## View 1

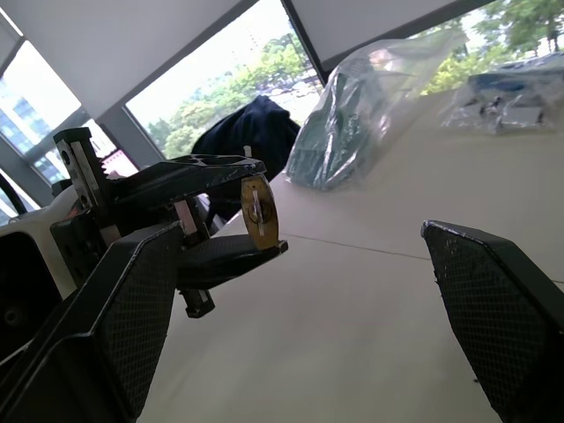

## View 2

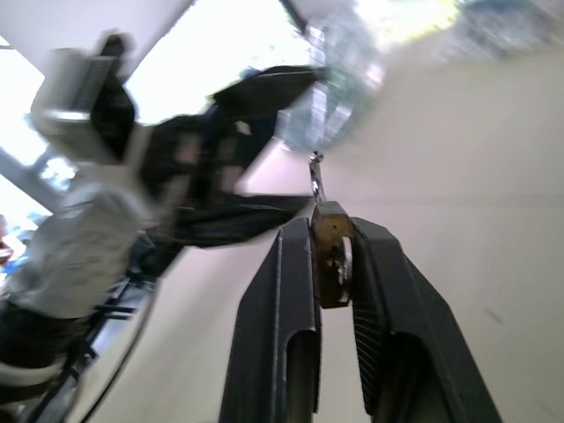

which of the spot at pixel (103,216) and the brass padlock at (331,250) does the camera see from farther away The spot at pixel (103,216)
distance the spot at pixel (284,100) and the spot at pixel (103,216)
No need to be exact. 0.12 meters
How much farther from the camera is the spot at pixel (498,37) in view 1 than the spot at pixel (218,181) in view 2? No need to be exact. 0.68 meters
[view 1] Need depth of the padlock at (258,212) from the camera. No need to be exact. 0.12 meters
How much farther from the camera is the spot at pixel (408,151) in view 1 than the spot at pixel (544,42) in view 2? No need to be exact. 0.16 meters
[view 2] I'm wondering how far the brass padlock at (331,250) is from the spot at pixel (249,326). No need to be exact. 0.03 meters
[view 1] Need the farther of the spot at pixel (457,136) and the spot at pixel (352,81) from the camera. The spot at pixel (352,81)
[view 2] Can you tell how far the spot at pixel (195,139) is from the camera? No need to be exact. 0.19 meters
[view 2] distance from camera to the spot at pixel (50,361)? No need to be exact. 0.23 meters
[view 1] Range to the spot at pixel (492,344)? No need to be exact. 0.07 meters
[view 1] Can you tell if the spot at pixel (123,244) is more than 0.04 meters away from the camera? Yep
